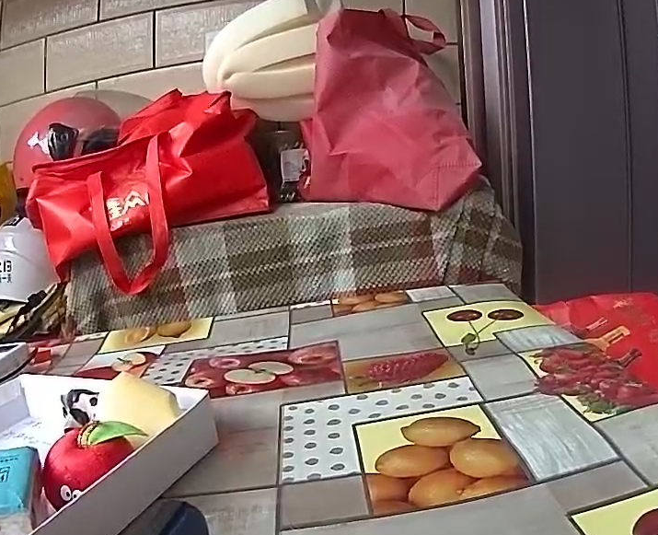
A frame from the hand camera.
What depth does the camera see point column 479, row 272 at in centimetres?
Approximately 84.5 cm.
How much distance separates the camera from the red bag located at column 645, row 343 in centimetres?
The camera is 69.1 cm from the red bag located at column 645, row 343.
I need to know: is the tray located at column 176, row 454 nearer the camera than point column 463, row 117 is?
yep
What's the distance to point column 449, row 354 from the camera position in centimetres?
Approximately 52.9 cm.
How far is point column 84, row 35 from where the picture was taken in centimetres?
Maybe 115.1 cm.
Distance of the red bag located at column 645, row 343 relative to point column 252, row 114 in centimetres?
Roughly 74.7 cm.
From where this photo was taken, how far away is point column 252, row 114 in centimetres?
98.8 cm, roughly.
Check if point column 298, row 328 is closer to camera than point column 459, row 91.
yep
